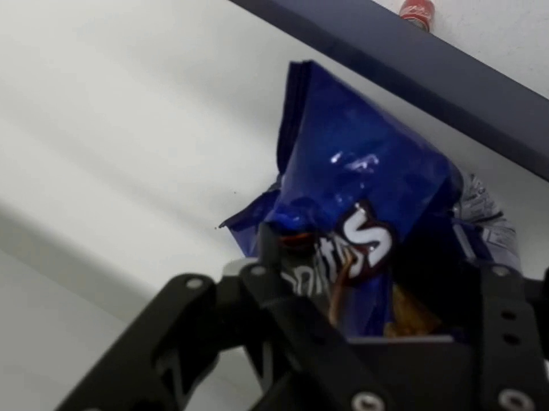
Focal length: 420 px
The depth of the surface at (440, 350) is 0.09 meters.
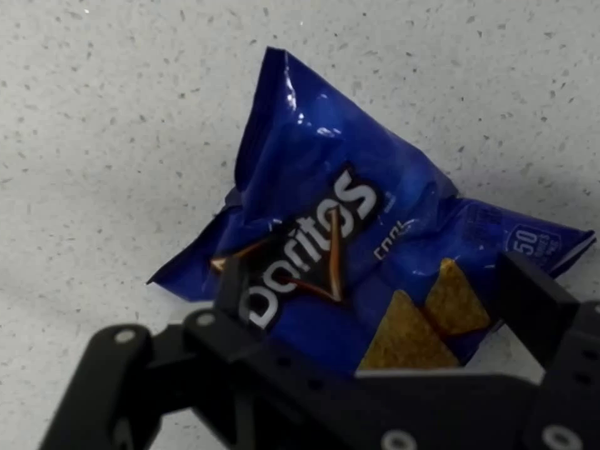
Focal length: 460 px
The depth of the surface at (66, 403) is 0.08 meters.
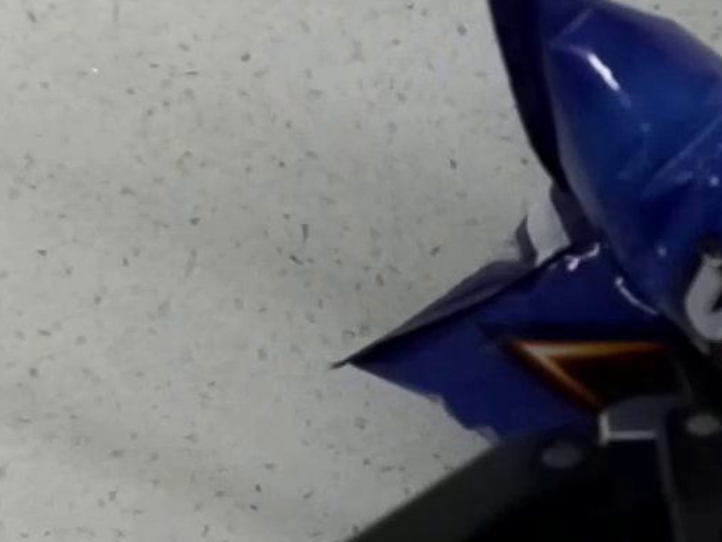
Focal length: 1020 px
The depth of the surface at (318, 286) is 0.29 meters.
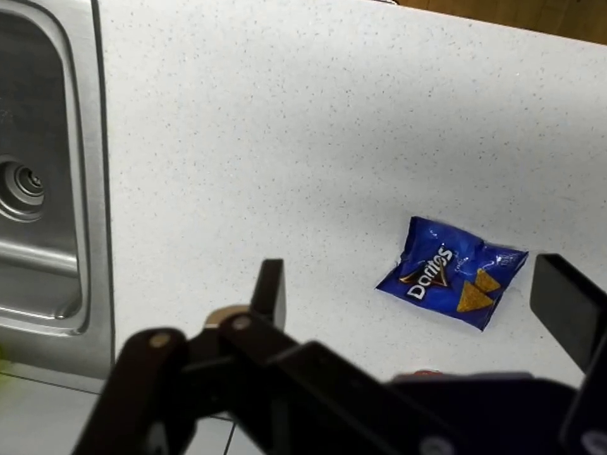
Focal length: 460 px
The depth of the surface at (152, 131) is 0.54 meters.
